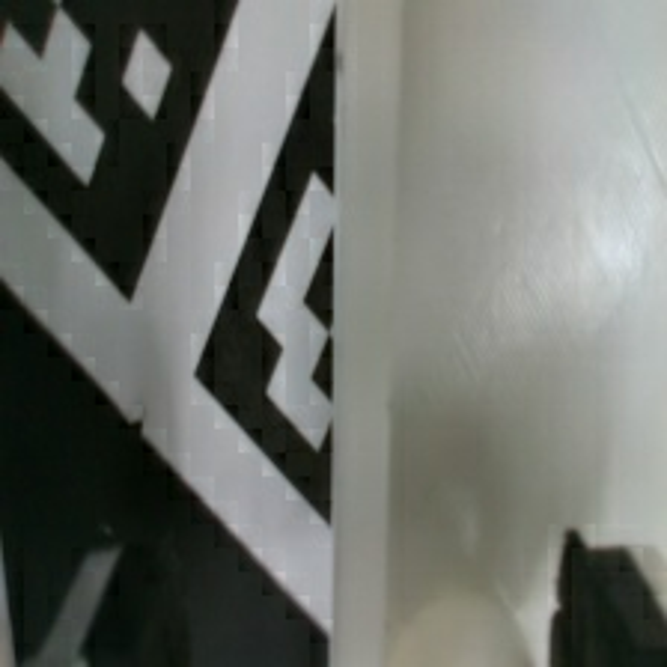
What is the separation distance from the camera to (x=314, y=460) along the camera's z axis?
0.091 meters

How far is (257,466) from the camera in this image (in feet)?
0.297

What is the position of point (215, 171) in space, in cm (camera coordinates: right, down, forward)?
(-2.2, -1.6, 8.3)

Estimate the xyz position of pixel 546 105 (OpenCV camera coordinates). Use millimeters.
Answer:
(37, -22, 84)

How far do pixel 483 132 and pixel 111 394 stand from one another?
0.239 ft

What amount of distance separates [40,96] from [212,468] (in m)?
0.047

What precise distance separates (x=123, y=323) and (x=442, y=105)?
0.061 meters

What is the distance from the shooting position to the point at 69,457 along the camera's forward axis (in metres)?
0.089

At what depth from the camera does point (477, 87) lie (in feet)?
0.271

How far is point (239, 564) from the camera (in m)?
0.093

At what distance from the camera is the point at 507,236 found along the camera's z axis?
0.284 ft

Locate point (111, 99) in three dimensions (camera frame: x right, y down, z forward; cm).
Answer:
(-3.9, -2.2, 8.0)

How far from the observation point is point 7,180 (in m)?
0.081

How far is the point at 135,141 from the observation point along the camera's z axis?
81mm

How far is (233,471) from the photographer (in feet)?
0.297

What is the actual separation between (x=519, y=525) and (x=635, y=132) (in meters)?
0.047

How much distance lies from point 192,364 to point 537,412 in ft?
0.217
